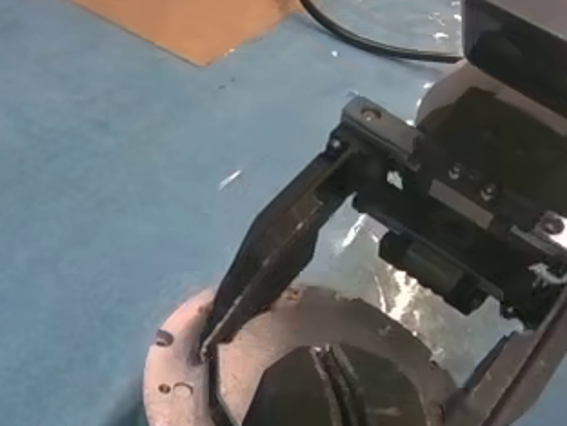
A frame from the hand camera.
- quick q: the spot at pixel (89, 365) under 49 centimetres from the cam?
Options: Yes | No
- Yes
